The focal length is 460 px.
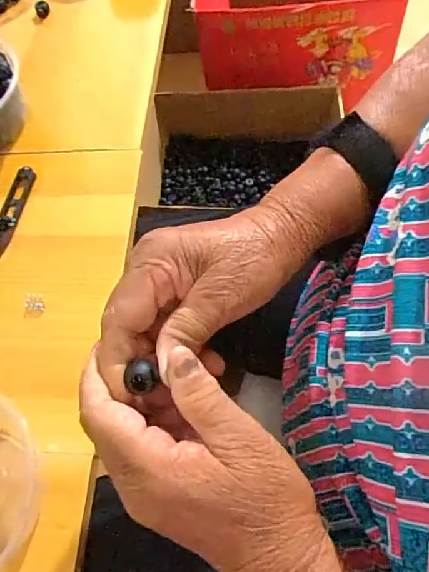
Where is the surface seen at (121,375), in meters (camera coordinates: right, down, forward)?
(-0.048, 0.046, 0.237)

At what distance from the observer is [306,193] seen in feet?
0.860

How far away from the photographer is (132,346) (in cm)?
24.1

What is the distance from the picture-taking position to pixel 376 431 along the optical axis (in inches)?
8.36

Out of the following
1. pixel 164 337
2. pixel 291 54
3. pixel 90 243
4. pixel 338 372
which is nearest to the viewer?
pixel 164 337

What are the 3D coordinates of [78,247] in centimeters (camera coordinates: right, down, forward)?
(-12.7, -3.6, 43.5)

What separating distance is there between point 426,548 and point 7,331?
0.358 m

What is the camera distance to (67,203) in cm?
45.6

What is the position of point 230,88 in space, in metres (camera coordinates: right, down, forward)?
(0.029, -0.366, 0.864)

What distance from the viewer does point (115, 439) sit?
0.219 metres

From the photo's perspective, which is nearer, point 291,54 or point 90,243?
point 90,243

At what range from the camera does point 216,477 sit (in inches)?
8.06

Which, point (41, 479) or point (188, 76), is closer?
point (41, 479)

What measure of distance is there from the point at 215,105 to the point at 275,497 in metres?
0.804

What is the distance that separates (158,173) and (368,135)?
641mm

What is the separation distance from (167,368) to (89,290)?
0.695 feet

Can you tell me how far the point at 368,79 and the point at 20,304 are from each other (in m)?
0.762

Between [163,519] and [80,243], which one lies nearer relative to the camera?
[163,519]

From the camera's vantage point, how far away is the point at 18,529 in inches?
13.39

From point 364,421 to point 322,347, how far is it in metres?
0.068

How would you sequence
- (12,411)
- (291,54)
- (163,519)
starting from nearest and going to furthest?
1. (163,519)
2. (12,411)
3. (291,54)

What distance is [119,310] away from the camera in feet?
0.771

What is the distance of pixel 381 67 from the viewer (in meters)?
0.863
